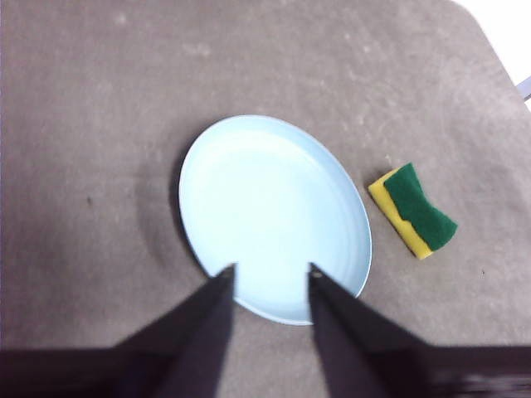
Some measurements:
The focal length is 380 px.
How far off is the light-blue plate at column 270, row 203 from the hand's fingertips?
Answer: roughly 23.0 centimeters
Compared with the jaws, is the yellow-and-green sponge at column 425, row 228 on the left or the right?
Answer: right
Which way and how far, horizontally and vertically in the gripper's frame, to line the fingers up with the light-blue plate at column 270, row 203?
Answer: left: 0.2 centimeters / down: 5.8 centimeters
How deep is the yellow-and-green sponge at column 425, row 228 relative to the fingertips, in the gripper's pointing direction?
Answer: roughly 28.3 centimeters
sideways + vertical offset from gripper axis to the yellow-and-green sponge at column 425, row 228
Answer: right: 17.7 centimeters / down: 11.3 centimeters
